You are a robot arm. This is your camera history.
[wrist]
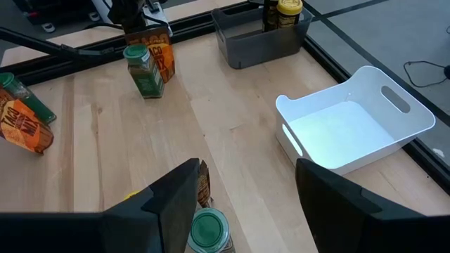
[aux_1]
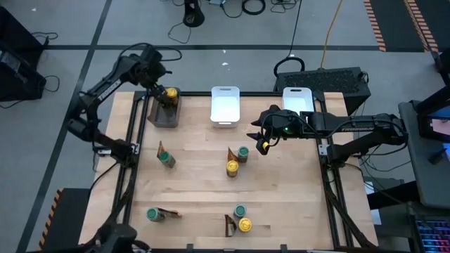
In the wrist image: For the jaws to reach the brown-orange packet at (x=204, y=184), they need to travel 4 centimeters left, 10 centimeters down and 14 centimeters forward.
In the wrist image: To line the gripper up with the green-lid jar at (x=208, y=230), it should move 3 centimeters left and 12 centimeters down.
